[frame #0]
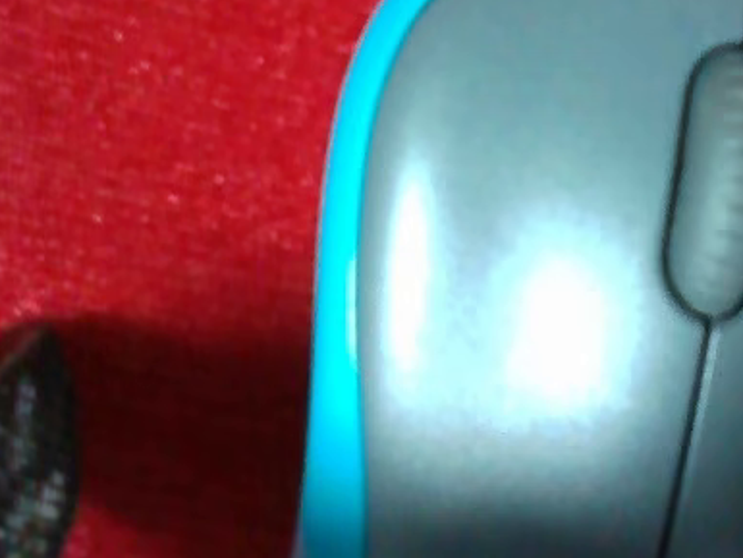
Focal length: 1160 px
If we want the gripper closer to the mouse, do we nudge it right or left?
right
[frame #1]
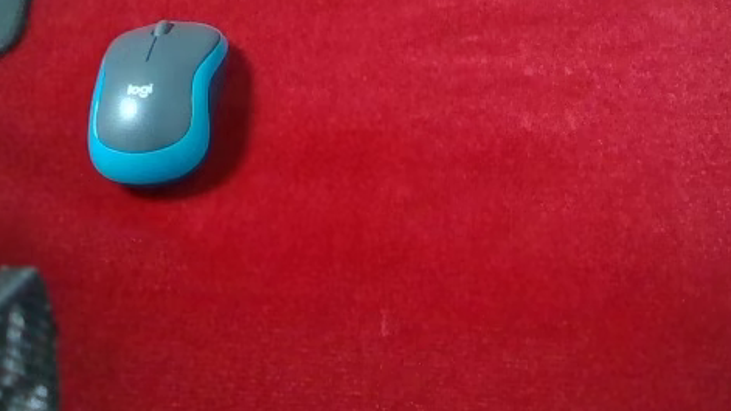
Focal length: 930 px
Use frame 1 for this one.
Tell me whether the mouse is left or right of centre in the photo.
left
